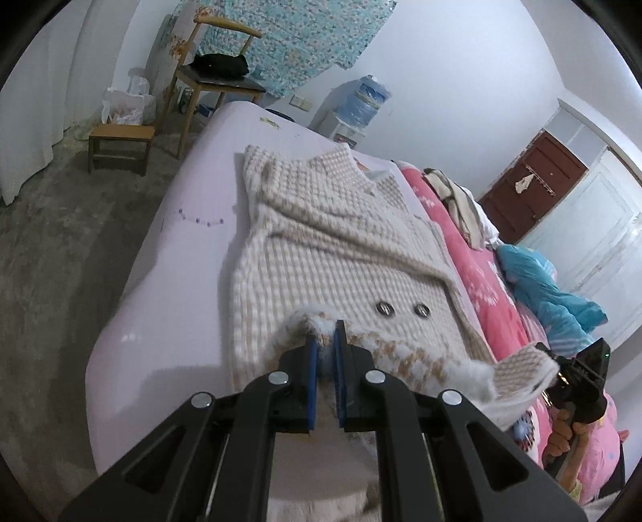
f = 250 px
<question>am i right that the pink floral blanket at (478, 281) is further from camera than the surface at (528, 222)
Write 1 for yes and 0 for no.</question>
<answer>0</answer>
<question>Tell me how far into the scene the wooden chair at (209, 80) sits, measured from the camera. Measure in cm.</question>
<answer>68.3 centimeters</answer>
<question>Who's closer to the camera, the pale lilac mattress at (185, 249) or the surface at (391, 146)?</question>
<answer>the pale lilac mattress at (185, 249)</answer>
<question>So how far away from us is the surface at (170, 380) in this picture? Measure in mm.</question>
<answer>145 millimeters</answer>
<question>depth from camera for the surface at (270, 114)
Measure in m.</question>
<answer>0.516 meters</answer>
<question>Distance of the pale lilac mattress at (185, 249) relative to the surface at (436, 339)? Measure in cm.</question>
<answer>31.6 centimeters</answer>
